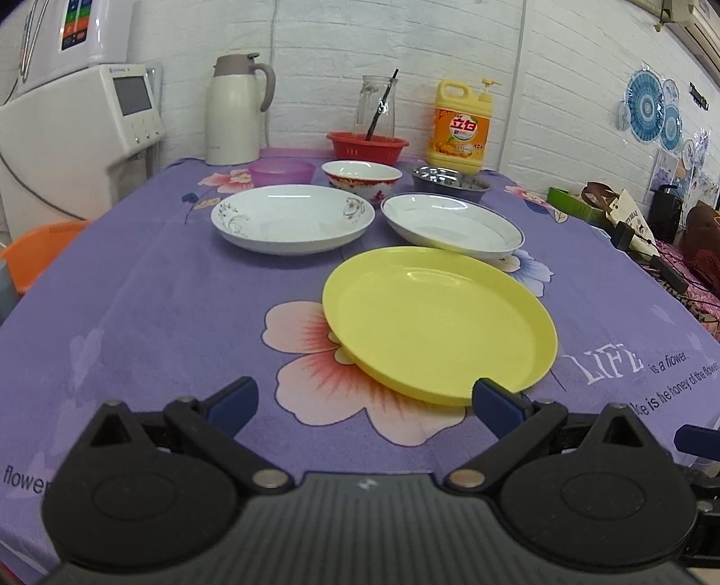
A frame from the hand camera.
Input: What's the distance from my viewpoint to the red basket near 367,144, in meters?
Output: 0.635 m
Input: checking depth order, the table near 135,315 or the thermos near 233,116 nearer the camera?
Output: The table
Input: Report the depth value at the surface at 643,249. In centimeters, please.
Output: 73.8 cm
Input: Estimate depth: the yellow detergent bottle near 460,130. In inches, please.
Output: 28.6 in
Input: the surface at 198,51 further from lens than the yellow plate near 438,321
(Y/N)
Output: Y
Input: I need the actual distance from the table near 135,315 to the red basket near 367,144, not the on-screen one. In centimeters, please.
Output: 55.9 cm
